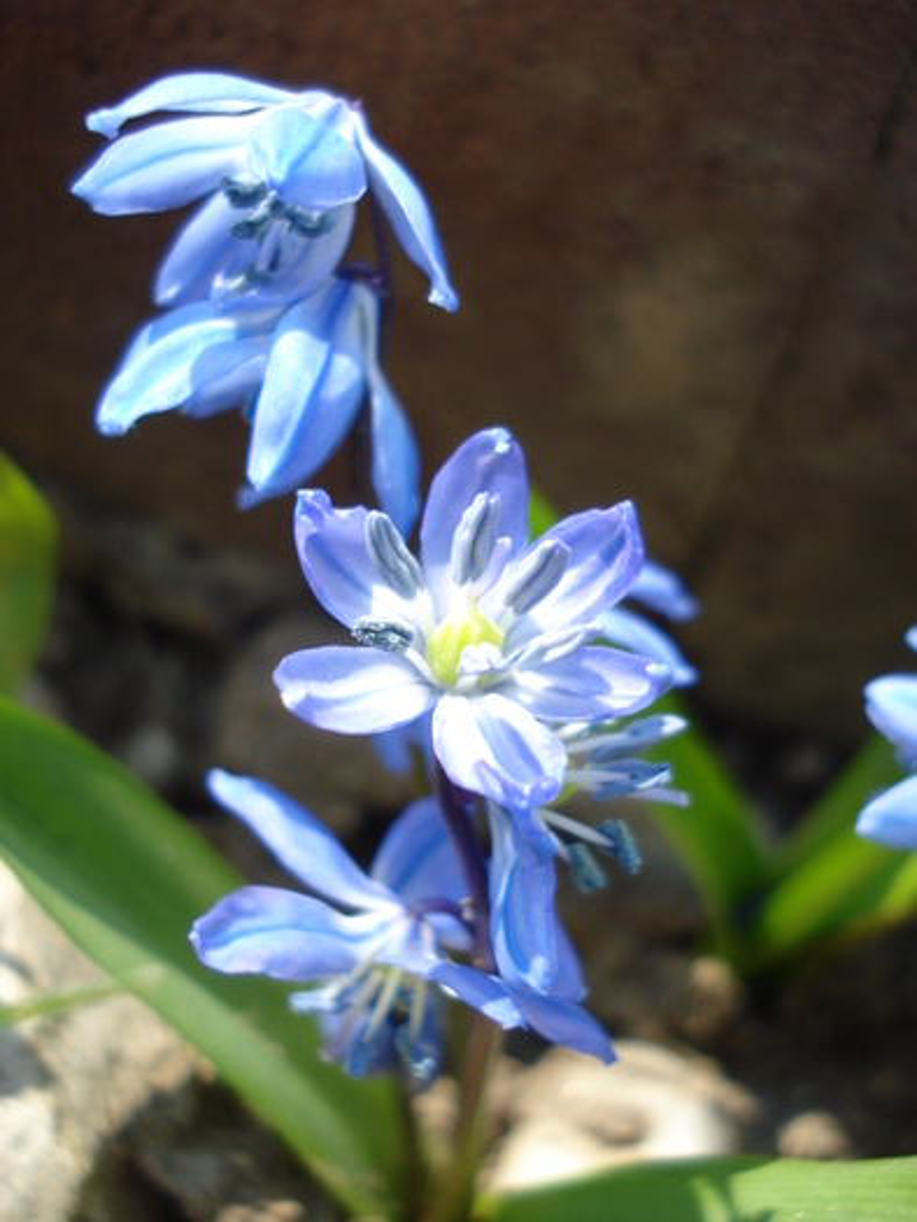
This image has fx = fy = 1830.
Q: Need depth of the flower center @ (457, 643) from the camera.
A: 12.4cm
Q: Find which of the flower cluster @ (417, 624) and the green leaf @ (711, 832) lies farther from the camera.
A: the green leaf
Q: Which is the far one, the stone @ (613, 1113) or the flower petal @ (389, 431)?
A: the stone
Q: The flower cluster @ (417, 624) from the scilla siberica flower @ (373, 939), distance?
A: 2.5cm
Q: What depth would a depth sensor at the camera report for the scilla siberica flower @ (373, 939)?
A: 13.3cm
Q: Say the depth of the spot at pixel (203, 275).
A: 13.7cm
